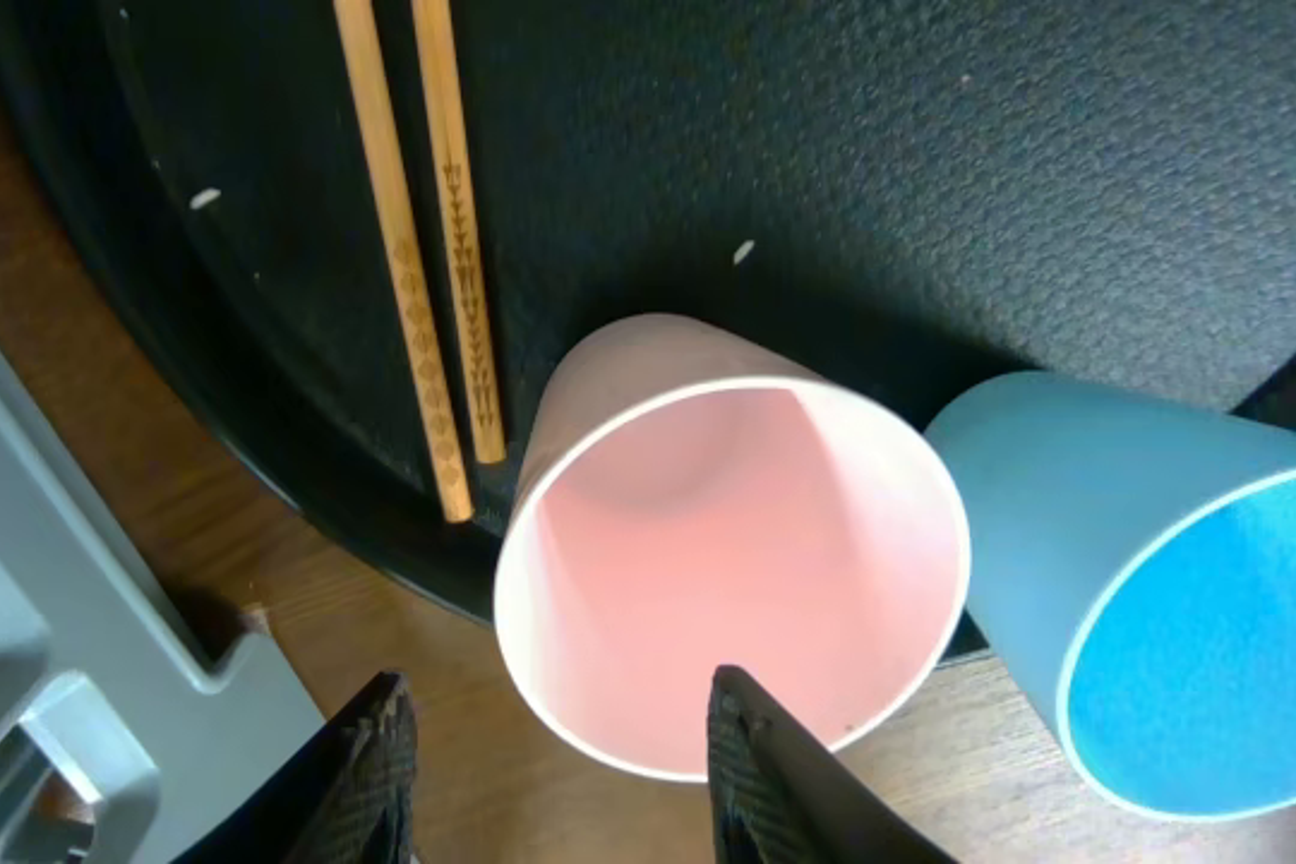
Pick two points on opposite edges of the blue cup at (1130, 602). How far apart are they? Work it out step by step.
True size ≈ 8.1 cm
Edge pixels: (1130, 394), (1130, 807)
Apparent size = 807 - 394 = 413 px
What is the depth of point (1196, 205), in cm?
19.0
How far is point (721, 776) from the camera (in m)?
0.087
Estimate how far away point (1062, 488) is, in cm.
15.0
